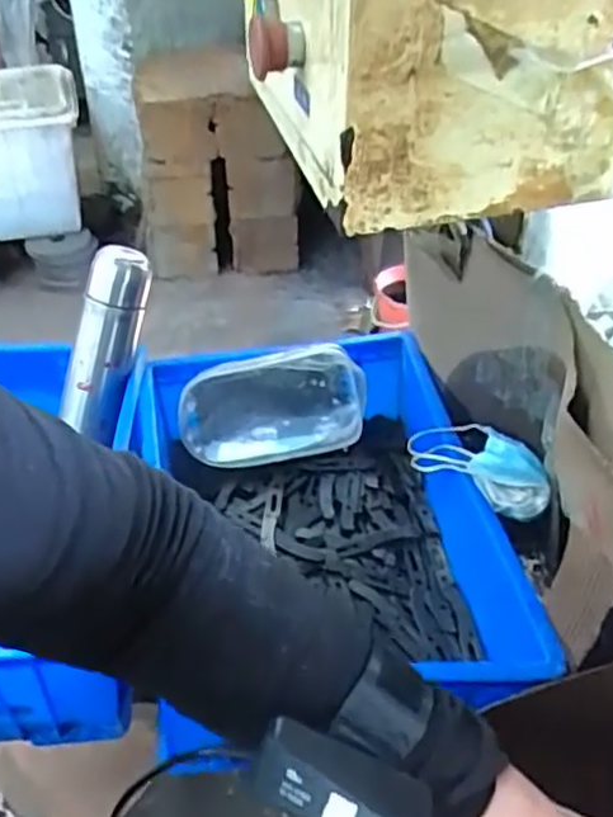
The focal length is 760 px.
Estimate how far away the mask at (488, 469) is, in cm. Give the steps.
Edges: (413, 434), (548, 507)
Real span ≈ 13.7 cm
Span in pixels = √((548 − 413)² + (507 − 434)²) = 153 px
Distance from the camera = focal length × real span ÷ span in pixels = 760 × 13.7 ÷ 153 = 68.1 cm
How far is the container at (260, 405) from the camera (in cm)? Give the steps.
Edges: (177, 425), (366, 390)
Real span ≈ 21.1 cm
Span in pixels = √((366 − 177)² + (425 − 390)²) = 192 px
Distance from the camera = focal length × real span ÷ span in pixels = 760 × 21.1 ÷ 192 = 83.5 cm
